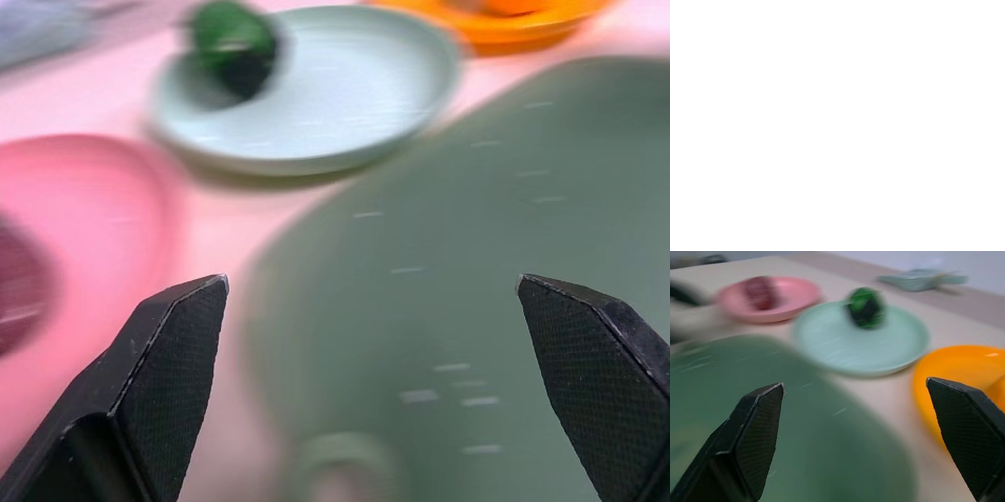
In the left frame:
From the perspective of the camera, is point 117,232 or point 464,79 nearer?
point 117,232

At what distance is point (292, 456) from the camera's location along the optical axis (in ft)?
0.410

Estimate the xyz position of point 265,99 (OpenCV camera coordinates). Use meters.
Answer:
(-0.047, -0.102, 0.281)

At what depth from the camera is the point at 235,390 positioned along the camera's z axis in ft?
0.472

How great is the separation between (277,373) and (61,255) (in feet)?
0.414

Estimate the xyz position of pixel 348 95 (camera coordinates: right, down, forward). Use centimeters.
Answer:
(0.9, -10.3, 27.8)

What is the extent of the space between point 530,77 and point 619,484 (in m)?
0.267

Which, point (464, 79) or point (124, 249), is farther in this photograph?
point (464, 79)

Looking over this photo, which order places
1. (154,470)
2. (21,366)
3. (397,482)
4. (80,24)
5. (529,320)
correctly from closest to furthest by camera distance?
(154,470) → (529,320) → (397,482) → (21,366) → (80,24)

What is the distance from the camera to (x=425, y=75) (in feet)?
0.918

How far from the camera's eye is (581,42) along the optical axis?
300 millimetres

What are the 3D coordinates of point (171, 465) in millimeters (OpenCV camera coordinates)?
(-27, 36, 68)

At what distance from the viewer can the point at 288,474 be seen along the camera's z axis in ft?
0.398

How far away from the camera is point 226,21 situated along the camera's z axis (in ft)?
0.833

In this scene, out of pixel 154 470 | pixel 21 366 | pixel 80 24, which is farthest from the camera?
pixel 80 24

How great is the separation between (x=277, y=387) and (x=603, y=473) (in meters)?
0.098

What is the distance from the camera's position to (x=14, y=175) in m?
0.238

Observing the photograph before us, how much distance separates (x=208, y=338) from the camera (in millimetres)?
88

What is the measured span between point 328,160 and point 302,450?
0.138 m

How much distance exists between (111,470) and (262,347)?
0.095m

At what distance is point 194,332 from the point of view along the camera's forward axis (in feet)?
0.266

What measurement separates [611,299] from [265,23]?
0.260 metres

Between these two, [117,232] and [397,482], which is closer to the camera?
[397,482]
